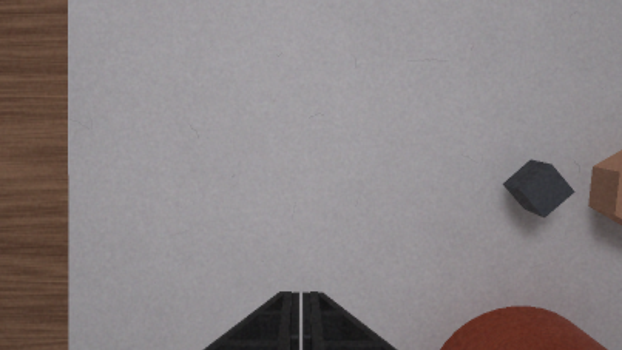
<question>Estimate the distance from the camera to the cube located at (539, 187).</question>
<answer>9.0 inches</answer>
<question>Is it more than 25 inches from the camera to the spot at (419, 347)?</question>
<answer>no</answer>
<question>Straight-line distance, the spot at (403, 262) to the cube located at (539, 187)?</question>
<answer>3.1 inches</answer>
<question>At what distance from the camera does the spot at (403, 262) appear?</question>
<answer>9.9 inches</answer>
<question>What's the camera depth reading for the spot at (557, 230)?</question>
<answer>10.0 inches</answer>
<question>Calculate the distance from the spot at (557, 230) to the spot at (419, 347).</question>
<answer>4.0 inches</answer>
<question>From the viewpoint of this shot, is the spot at (497, 127) under 20 inches away?</question>
<answer>yes</answer>
<question>how far away is the spot at (439, 205) from the camera in this shot</question>
<answer>9.7 inches</answer>
